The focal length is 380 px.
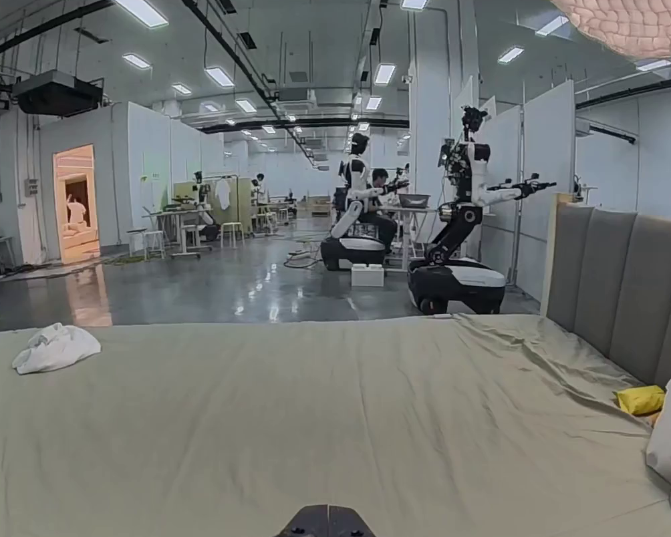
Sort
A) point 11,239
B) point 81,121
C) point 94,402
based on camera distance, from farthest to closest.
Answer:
point 81,121, point 11,239, point 94,402

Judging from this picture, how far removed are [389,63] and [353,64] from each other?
106.9cm

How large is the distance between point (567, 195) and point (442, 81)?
17.422 feet

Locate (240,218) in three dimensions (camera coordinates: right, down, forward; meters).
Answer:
(-1.695, -0.934, 6.753)

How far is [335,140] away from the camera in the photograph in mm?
7026

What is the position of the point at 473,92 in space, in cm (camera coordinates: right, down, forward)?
(136.2, -182.8, 348.1)

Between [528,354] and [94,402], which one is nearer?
[94,402]

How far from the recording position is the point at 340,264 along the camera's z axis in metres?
4.217

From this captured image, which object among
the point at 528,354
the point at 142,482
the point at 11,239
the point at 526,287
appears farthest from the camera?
the point at 11,239

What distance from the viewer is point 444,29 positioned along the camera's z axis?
527.7cm

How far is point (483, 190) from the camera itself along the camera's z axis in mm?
2431

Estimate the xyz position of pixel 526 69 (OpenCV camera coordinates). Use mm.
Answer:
(3657, -4078, 6316)

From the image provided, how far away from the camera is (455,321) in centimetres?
101.2

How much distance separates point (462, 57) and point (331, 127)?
272.3 centimetres

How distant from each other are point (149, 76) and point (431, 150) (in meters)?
5.480

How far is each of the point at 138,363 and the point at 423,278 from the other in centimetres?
212.1

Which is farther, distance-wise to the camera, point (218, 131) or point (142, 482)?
point (218, 131)

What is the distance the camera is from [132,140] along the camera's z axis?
19.981 ft

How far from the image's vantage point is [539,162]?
2766 mm

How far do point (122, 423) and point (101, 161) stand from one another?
23.566 feet

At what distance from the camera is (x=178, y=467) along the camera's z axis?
422mm

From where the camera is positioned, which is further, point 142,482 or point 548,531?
point 142,482

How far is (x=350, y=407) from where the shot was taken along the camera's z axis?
22.93 inches
